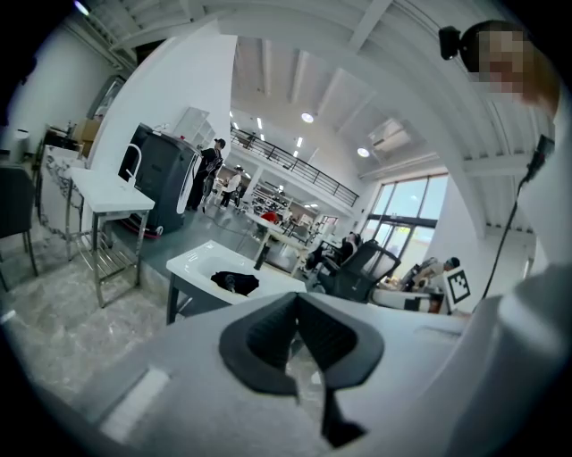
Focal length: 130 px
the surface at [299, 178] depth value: 6.1 m.
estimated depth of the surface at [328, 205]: 6.7 m.
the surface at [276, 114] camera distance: 5.7 m.
